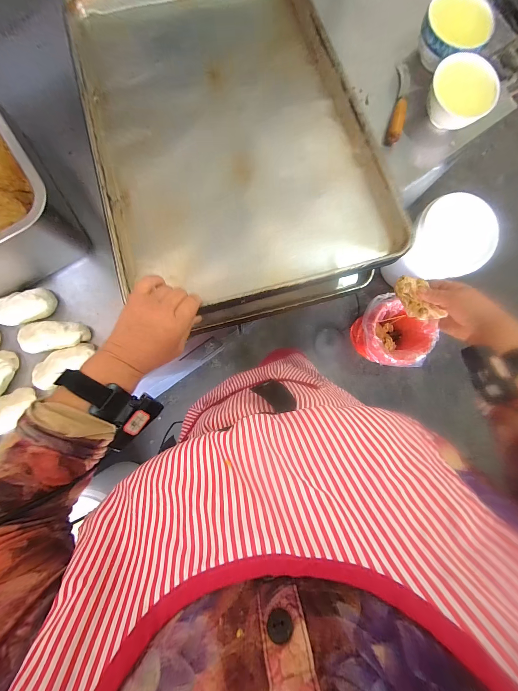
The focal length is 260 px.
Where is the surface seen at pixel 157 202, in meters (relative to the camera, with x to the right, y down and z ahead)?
(-0.154, -0.217, 0.398)

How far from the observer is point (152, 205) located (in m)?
0.40

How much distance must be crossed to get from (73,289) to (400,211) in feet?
1.87

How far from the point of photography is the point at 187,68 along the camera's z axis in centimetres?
46.1

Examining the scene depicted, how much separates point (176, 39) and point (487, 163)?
5.834 ft

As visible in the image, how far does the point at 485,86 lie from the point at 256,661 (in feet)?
2.76

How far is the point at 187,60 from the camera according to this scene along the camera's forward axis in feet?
1.53

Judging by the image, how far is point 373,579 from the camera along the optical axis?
0.14 meters

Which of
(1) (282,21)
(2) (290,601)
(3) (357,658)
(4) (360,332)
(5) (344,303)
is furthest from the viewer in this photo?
(5) (344,303)

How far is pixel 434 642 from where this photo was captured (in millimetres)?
116

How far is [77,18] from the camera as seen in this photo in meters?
0.45

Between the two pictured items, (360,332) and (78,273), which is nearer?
(78,273)

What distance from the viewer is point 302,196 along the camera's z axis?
0.42 meters

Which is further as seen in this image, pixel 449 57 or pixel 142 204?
pixel 449 57

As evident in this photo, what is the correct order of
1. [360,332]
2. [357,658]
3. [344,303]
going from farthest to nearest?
[344,303]
[360,332]
[357,658]

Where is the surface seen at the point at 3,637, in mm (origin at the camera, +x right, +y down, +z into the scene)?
(-150, 172, 154)

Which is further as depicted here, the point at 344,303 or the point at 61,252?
the point at 344,303

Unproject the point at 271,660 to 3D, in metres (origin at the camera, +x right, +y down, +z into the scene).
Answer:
(0.006, 0.144, 0.120)

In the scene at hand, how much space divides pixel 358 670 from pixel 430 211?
4.174 feet

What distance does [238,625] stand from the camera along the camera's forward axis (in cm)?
13.2

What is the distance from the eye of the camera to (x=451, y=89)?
48.9 centimetres

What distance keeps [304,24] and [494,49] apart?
127.1 centimetres

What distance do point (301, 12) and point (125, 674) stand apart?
83.1 centimetres
